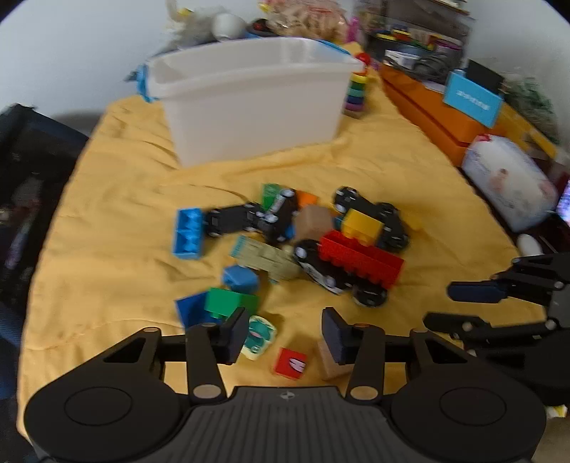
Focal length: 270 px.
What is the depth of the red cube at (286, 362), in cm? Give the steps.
True size ≈ 2.1 cm
Edge pixels: (276, 359), (305, 369)
Size in pixels = √((305 - 276)² + (369 - 359)²) = 31 px
Distance = focal length × true size / size in pixels = 270 × 2.1 / 31 = 18.3 cm
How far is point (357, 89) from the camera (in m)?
0.401
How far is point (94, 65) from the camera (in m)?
0.506
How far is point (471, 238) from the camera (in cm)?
26.9
